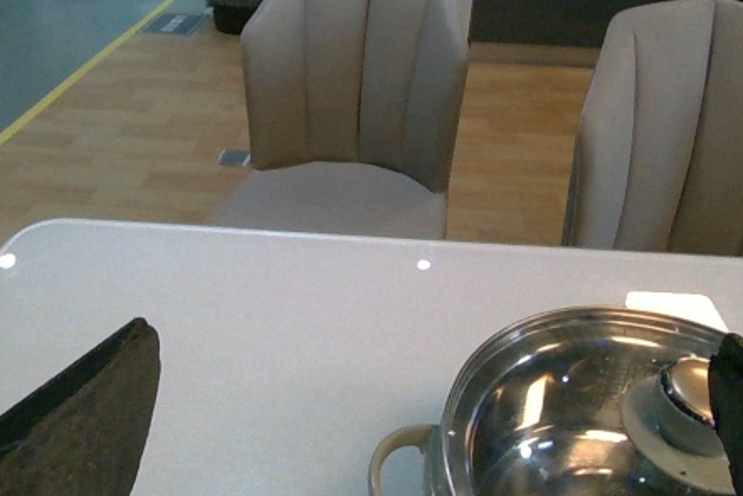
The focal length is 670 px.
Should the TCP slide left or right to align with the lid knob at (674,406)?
right
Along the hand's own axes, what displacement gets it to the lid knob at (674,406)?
Right: 0.127 m, down: 0.155 m and forward: 0.136 m.
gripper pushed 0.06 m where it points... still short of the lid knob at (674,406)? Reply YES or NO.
YES.
